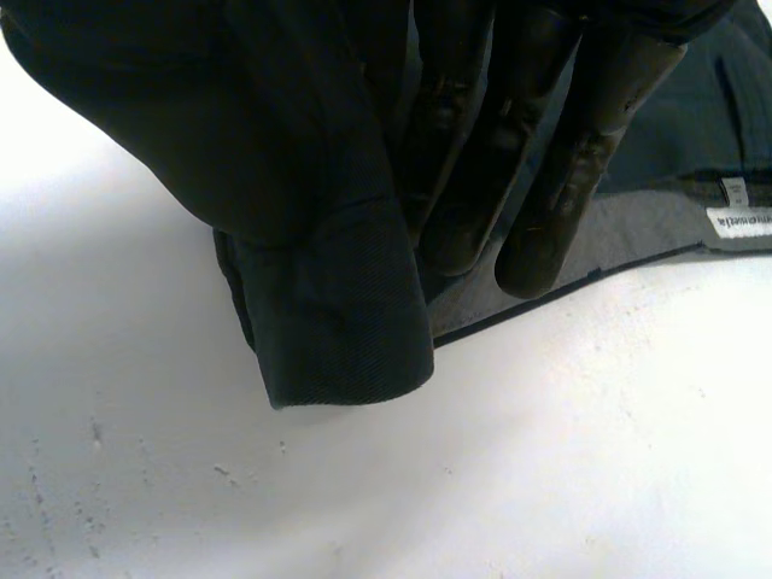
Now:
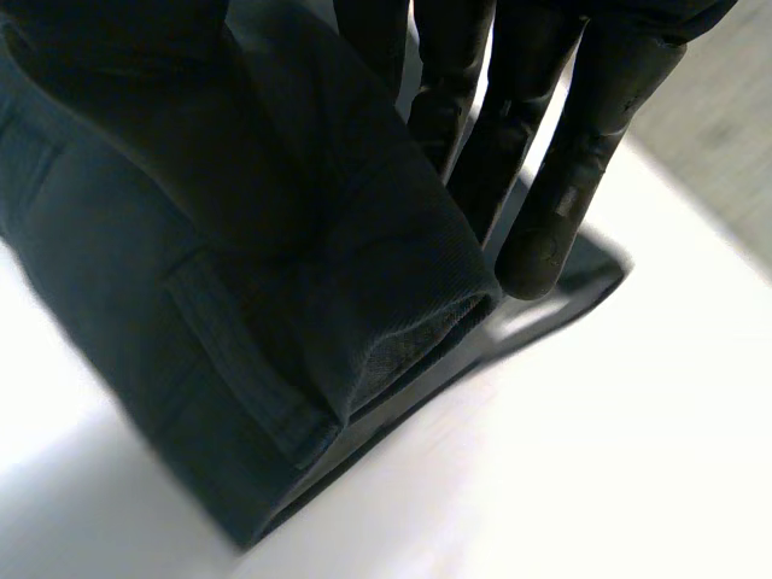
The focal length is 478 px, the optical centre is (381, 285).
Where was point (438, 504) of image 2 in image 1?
[622, 362]
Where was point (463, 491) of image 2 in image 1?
[645, 360]
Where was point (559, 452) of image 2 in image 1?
[737, 365]
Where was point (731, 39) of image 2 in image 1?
out of view
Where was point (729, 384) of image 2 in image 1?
out of view
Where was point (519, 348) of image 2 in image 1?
[726, 255]
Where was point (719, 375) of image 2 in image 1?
out of view
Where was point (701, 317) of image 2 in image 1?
out of view
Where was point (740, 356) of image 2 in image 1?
out of view
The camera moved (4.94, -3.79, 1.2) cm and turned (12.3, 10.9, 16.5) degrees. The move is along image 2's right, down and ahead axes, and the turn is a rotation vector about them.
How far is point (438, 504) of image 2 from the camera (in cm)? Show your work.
In image 1: (622, 362)
Lens distortion: small
Without the rotation = (622, 362) rotated by (-12.3, -10.9, -16.5) degrees = (551, 403)
Shift in x = 551 - 438 = 113 px
Pixels from centre = 551 - 381 = 170 px
Depth = (focal length * move right - pixels from centre * move ahead) / shift = (478 * 4.94 - 170 * 1.2) / 113 = (2361.32 - 204) / 113 = 2157.32 / 113 = 19.1 cm
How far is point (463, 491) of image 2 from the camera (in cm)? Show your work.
In image 1: (645, 360)
Lens distortion: small
Without the rotation = (645, 360) rotated by (-12.3, -10.9, -16.5) degrees = (569, 394)
Shift in x = 569 - 463 = 106 px
Pixels from centre = 569 - 381 = 188 px
Depth = (focal length * move right - pixels from centre * move ahead) / shift = (478 * 4.94 - 188 * 1.2) / 106 = (2361.32 - 225.6) / 106 = 2135.72 / 106 = 20.1 cm
